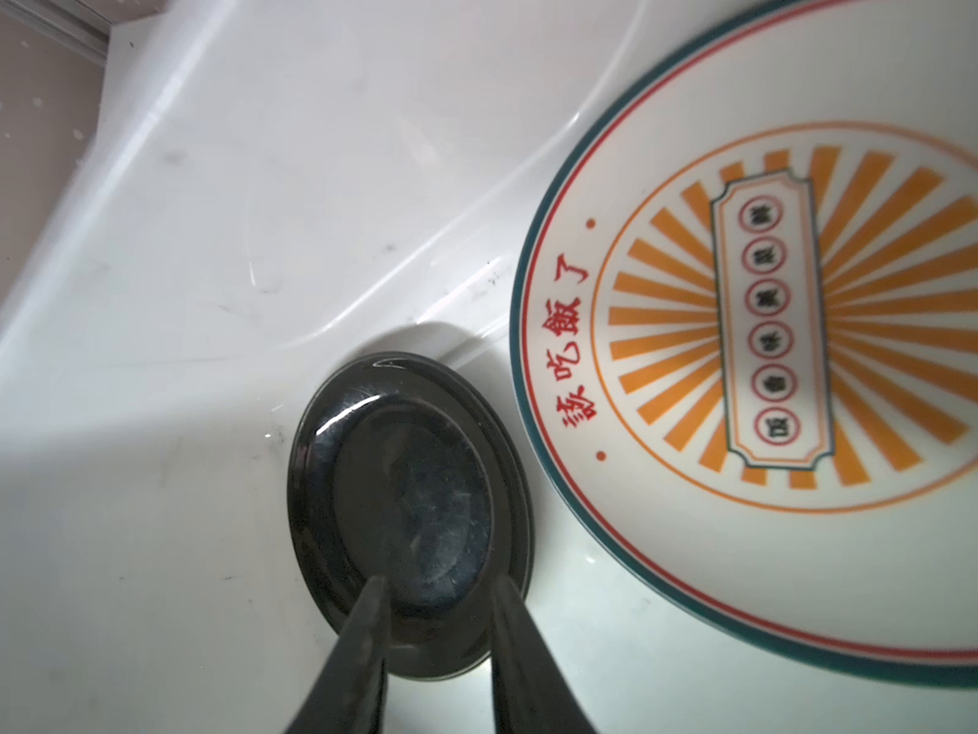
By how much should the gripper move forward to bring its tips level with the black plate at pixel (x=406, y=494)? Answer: 10 centimetres
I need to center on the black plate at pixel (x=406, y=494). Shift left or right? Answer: left
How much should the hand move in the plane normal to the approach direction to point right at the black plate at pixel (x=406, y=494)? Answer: left by 2 centimetres, down by 7 centimetres
